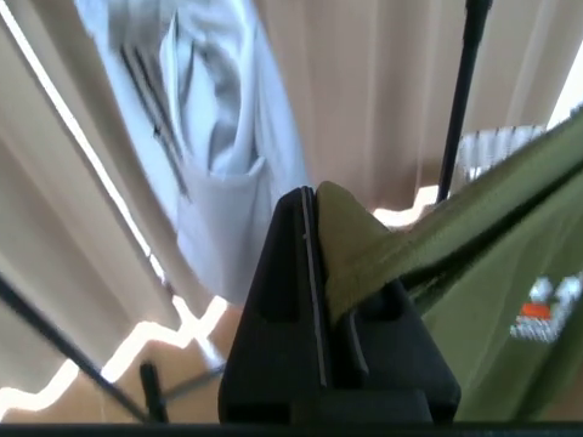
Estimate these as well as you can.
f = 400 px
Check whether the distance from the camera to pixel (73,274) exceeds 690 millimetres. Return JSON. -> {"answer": true}
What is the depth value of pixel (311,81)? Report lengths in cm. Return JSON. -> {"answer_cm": 83.2}
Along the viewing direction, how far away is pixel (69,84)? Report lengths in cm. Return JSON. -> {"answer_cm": 60.2}
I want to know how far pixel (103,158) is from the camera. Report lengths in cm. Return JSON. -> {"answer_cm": 70.8}
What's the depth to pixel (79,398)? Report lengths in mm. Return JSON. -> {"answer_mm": 1037}
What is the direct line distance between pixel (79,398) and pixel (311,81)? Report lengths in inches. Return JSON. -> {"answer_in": 39.3}
